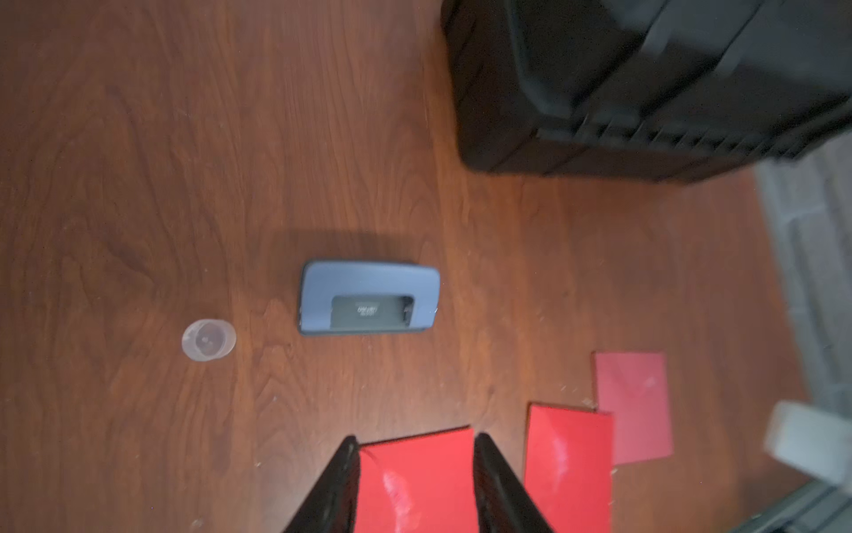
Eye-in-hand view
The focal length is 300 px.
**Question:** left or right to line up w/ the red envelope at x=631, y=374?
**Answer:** I'm going with right.

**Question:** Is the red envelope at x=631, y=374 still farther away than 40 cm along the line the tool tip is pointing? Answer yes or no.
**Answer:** no

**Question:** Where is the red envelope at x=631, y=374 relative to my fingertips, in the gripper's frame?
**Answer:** Move the gripper 24.9 cm to the right, 16.8 cm down and 20.1 cm forward.

